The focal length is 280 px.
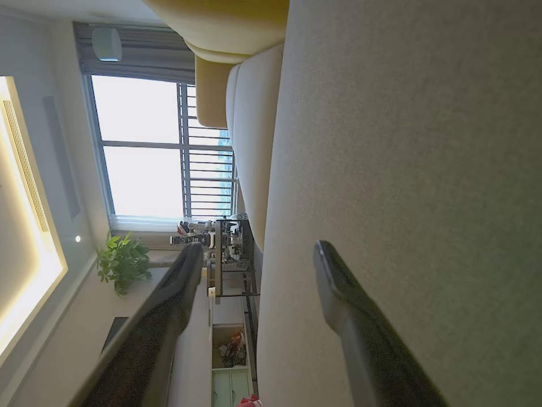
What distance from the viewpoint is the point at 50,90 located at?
9.718 ft

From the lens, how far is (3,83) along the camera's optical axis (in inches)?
88.92

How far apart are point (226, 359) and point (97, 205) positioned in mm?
2701

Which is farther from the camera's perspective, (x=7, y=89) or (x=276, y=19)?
(x=7, y=89)

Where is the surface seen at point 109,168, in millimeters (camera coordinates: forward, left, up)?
(3730, 2234, 488)

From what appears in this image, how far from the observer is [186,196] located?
13.275 ft

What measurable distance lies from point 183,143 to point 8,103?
72.38 inches

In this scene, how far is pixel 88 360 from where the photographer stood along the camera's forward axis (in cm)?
255.5

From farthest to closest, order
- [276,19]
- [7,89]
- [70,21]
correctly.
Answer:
[70,21] → [7,89] → [276,19]

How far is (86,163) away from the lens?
11.408ft

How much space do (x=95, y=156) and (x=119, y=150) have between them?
31.0 centimetres

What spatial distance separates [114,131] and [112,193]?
911 mm

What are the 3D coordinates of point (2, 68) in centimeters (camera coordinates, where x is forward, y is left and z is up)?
(229.0, 242.9, 122.5)

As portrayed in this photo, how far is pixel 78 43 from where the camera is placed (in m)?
2.935

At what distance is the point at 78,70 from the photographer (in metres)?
3.007

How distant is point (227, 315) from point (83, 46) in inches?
131.93

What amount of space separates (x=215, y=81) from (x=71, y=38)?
1884mm

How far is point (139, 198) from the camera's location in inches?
156.68

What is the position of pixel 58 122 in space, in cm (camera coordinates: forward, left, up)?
(315.0, 253.3, 96.5)

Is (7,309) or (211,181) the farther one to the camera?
(211,181)

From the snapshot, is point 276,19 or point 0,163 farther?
point 0,163

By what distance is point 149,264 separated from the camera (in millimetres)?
3556

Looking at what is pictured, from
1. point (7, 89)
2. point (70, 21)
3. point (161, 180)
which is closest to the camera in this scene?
point (7, 89)
